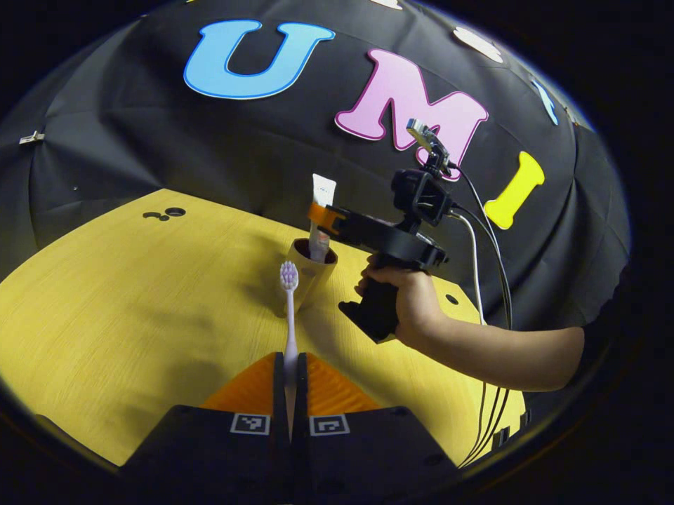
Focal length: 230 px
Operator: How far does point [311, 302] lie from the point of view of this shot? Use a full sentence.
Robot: In camera coordinates, point [311, 302] has a depth of 36.1cm.
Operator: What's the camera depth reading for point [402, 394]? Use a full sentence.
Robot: The estimated depth of point [402, 394] from the camera is 26.4cm.
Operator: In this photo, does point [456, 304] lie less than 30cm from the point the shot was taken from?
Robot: No
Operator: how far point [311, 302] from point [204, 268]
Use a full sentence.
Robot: The estimated distance from point [204, 268] to point [311, 302] is 19.4cm.
